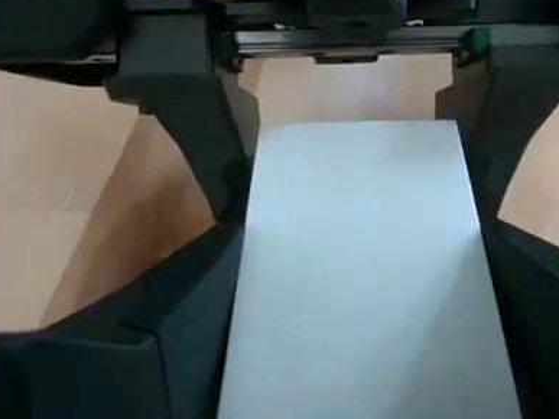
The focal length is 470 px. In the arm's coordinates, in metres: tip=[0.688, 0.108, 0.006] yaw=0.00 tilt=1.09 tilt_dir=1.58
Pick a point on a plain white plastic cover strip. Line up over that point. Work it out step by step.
Plain white plastic cover strip: pixel (367, 340)
Spot straight below the gripper: (375, 239)
Gap right in the picture: about -0.004 m
Gap up in the picture: about -0.027 m
Picture right, in the arm's axes = (cos(yaw), sin(yaw)) = (cos(0.00), sin(0.00)) = (1.000, 0.000)
Picture up, in the arm's axes = (-sin(yaw), cos(yaw)) = (0.000, 1.000)
Move = gap right * picture right + gap up * picture up = -0.004 * (1.000, 0.000) + (-0.027) * (0.000, 1.000) = (-0.004, -0.027) m
New position = tip + move = (0.688, 0.108) + (-0.004, -0.027) = (0.684, 0.081) m
Length of the move = sqrt((-0.004)^2 + (-0.027)^2) = 0.027 m
Lined up before moving (within 0.02 m)? 0.027 >= 0.02, so no
